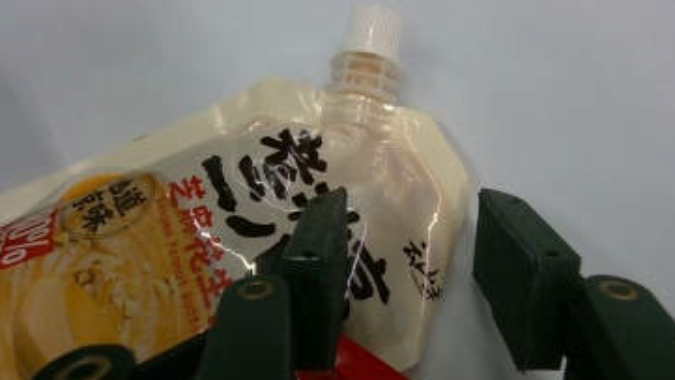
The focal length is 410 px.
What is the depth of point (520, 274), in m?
0.072
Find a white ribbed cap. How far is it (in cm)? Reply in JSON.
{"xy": [374, 21], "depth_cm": 11.7}
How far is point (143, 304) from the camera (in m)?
0.096
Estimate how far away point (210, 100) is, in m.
0.138
